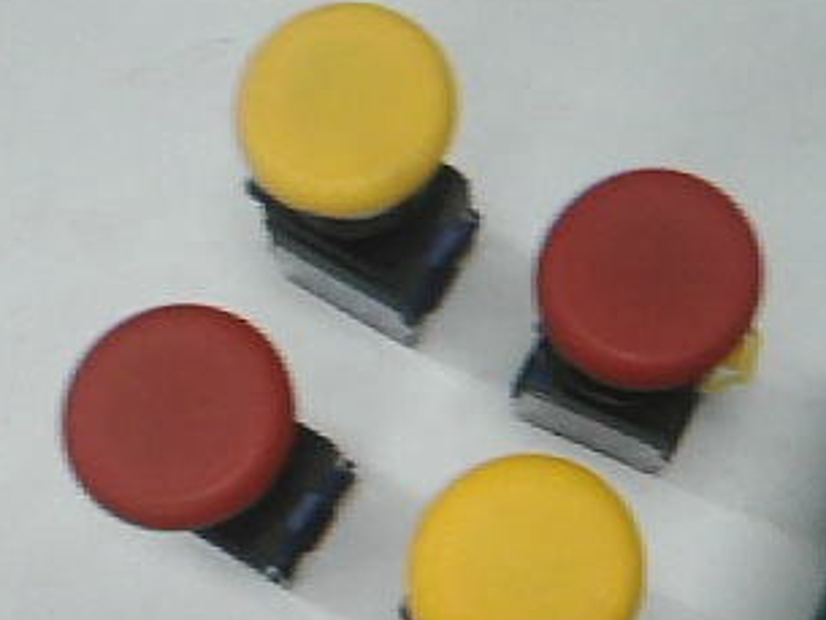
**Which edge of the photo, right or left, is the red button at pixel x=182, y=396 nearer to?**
Left.

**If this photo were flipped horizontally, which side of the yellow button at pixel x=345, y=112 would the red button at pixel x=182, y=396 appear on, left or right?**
Right.

